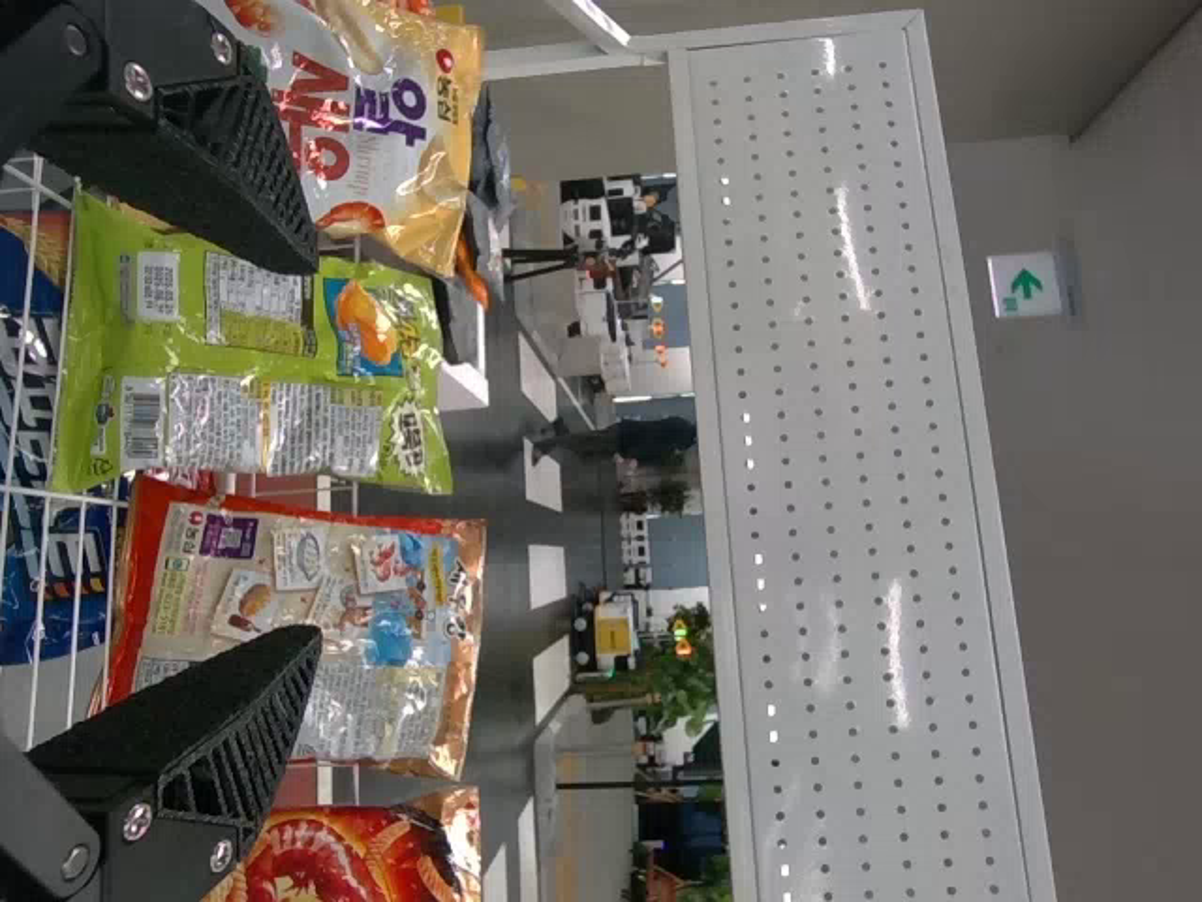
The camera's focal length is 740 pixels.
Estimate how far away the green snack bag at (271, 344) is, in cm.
45.1
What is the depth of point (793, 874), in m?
0.449
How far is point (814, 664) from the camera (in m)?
0.470
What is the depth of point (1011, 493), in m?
2.375
